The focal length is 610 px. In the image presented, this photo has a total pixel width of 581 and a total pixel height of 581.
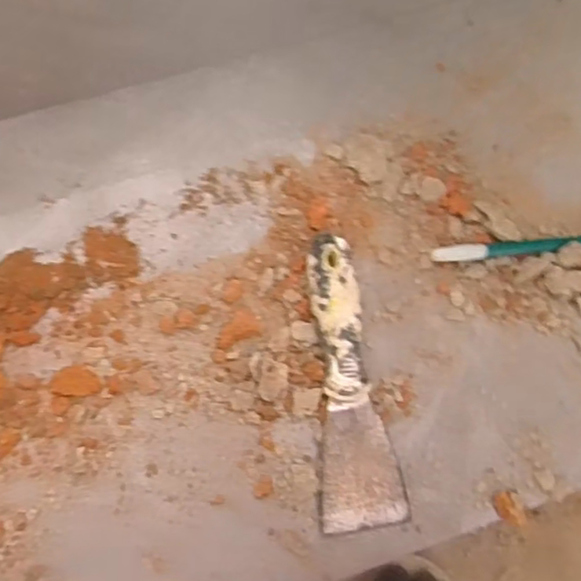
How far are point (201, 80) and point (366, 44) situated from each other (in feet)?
0.401

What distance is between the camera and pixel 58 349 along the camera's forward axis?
1.295ft

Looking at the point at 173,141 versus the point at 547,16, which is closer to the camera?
the point at 173,141

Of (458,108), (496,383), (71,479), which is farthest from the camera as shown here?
(458,108)

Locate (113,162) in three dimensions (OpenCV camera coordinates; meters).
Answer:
(-0.124, -0.086, 0.430)

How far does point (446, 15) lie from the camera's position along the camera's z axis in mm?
477

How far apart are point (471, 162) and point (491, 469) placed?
218 millimetres

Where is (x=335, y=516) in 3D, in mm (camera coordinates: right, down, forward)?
(29, 149, 389)

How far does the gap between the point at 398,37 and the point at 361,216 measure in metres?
0.137

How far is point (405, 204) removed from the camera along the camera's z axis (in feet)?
1.453

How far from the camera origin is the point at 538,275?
0.440 m

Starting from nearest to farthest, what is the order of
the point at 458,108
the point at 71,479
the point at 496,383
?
1. the point at 71,479
2. the point at 496,383
3. the point at 458,108

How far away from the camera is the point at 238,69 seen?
0.453 m

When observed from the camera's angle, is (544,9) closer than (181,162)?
No

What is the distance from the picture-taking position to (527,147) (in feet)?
1.539

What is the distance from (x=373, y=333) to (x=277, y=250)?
88mm

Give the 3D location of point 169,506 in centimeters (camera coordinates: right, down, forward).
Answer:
(-7.9, 14.2, 38.2)

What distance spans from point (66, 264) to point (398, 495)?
0.271 m

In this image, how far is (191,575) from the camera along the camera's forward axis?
37.4 centimetres

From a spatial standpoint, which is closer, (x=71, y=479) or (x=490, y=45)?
(x=71, y=479)

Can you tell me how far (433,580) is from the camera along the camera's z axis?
54.8 centimetres

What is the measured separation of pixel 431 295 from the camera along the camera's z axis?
0.434m
